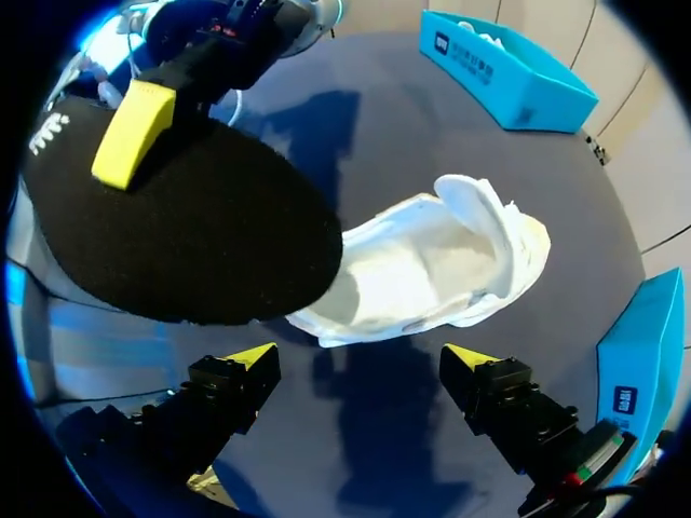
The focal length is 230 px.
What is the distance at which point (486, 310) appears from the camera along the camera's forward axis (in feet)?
0.638

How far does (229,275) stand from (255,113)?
0.457m

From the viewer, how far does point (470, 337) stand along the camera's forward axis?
225mm

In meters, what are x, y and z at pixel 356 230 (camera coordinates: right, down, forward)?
(-0.003, -0.027, 0.172)

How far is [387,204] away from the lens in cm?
27.2

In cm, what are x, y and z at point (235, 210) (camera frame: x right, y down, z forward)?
(-4.7, -2.0, 7.4)

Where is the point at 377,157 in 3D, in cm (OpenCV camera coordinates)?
(2.3, -15.2, 29.3)

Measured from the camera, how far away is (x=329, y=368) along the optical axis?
8.99 inches

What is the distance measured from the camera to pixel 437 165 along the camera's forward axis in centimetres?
28.3

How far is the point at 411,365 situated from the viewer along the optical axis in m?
0.224

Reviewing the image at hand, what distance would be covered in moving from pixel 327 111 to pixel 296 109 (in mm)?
67

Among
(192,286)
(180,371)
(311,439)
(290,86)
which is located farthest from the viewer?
(290,86)

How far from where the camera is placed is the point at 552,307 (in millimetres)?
222

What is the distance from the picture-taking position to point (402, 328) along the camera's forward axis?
14.9 cm

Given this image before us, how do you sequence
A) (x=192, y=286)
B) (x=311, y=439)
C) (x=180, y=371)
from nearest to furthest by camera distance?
1. (x=192, y=286)
2. (x=311, y=439)
3. (x=180, y=371)

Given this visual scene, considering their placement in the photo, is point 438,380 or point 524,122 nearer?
point 438,380

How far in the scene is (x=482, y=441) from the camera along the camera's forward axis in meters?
0.188

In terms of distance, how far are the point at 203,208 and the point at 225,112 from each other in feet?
1.739

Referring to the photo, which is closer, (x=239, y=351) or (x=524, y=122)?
(x=239, y=351)

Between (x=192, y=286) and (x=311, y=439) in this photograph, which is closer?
(x=192, y=286)

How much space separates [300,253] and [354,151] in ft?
0.861

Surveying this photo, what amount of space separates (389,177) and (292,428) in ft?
1.118

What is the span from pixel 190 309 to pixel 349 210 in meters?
0.233
